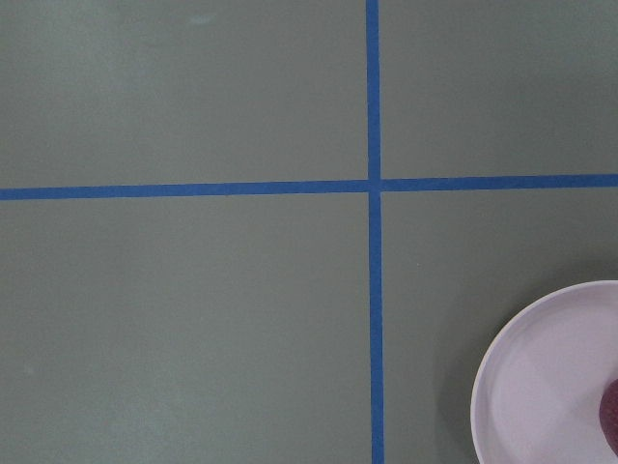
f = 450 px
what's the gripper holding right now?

no gripper can be seen in the photo, and nothing appears to be held.

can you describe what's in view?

it's a plain grey surface with two blue lines crossing each other. a pale pink round plate sits in the bottom right corner, partly cut off by the edge of the photo. there's a dark reddish item on it, only partly visible.

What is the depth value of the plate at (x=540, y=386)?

Around 13.7 inches

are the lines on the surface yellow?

no, they're blue

